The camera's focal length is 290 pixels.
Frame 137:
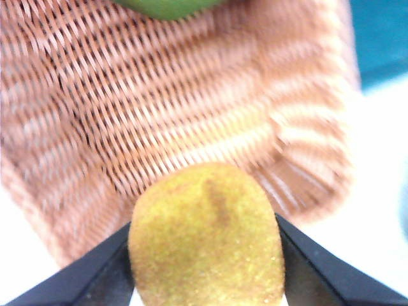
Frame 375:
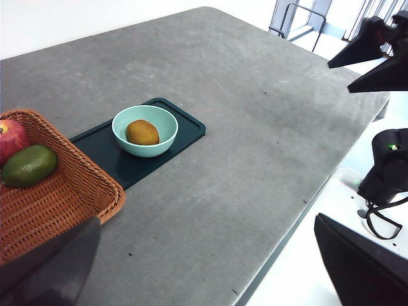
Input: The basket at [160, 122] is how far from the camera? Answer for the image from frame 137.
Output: 0.205 m
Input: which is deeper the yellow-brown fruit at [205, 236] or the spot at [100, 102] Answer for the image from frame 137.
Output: the spot at [100, 102]
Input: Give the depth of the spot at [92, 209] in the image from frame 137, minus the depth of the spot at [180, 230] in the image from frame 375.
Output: -0.257 m
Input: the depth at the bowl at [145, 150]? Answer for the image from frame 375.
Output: 0.519 m
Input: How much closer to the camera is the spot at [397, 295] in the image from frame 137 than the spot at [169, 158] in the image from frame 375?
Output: 0.502 m
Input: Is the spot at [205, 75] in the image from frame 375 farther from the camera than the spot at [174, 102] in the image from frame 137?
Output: yes
